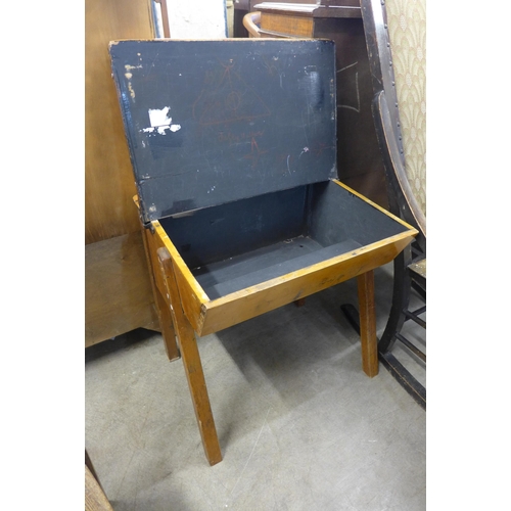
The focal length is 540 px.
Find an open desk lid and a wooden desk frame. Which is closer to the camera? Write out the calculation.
Open desk lid: at (224, 119), depth ≈ 138.4 cm
Wooden desk frame: at (253, 303), depth ≈ 117.6 cm
Comparison: 117.6 < 138.4
Answer: wooden desk frame
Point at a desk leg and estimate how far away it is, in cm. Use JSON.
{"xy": [192, 365], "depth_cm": 132.5}
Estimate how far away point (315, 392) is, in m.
1.617
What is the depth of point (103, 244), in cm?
155.6
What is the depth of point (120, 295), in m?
1.662
